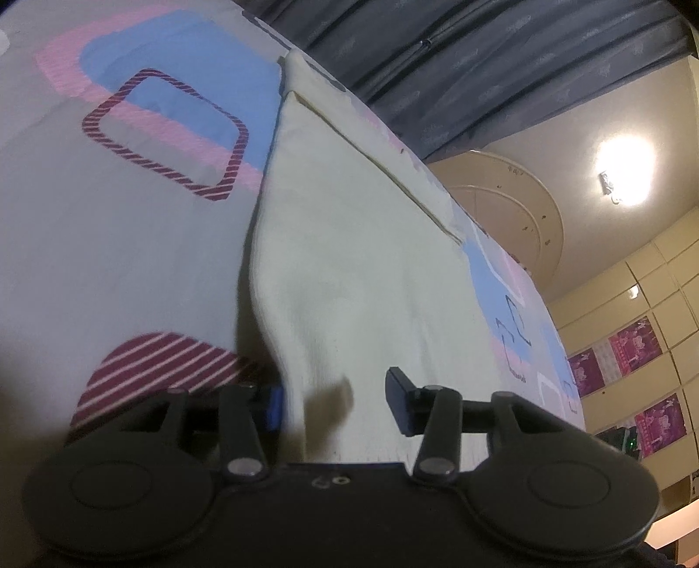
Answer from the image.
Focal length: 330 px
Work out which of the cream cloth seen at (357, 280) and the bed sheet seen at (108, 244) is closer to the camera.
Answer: The bed sheet
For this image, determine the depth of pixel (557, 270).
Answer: Around 2231 millimeters
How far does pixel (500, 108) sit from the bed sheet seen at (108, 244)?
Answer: Around 1674 millimeters
